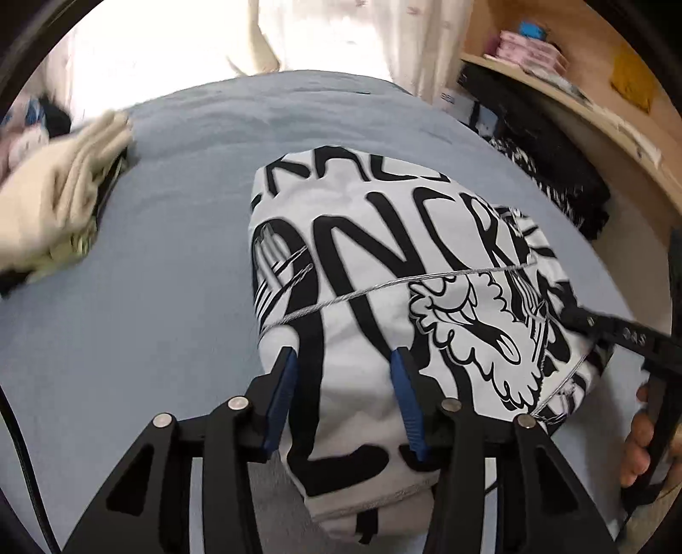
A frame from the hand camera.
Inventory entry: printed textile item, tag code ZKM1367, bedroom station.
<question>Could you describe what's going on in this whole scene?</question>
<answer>A white garment or cloth with bold black lettering and a cartoon-like drawing lies on a blue-grey bed, with black gripper jaws with blue pads in front of it. Folded cloth sits to the left, a wooden shelf with assorted items is at the upper right, and light curtains hang at the back. At the right edge, a hand is near another black device.</answer>
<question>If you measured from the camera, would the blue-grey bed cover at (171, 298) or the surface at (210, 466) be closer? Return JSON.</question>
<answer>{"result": "surface at (210, 466)"}</answer>
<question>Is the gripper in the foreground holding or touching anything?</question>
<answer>Its two blue-padded jaws are open over the black-and-white cloth, and it's not clear whether they touch it.</answer>
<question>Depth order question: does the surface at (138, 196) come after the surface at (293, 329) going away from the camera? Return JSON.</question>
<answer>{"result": true}</answer>
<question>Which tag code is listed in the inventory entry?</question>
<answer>The tag code listed is ZKM1367.</answer>
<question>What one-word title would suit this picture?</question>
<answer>Laundry</answer>
